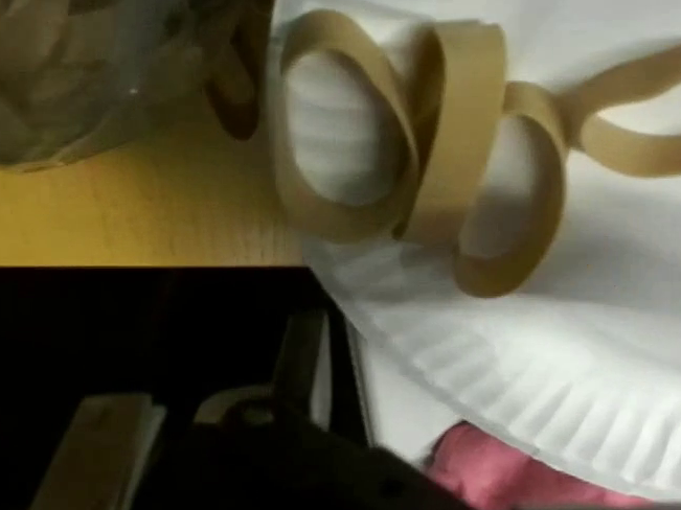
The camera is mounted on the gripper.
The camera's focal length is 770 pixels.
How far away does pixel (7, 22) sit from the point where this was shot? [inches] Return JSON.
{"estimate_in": 5}

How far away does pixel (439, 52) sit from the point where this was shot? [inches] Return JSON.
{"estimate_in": 6}

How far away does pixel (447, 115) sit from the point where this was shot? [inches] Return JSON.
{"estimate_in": 6}

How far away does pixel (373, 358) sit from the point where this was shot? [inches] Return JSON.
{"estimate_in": 10}

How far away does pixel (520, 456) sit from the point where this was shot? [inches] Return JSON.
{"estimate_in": 10}

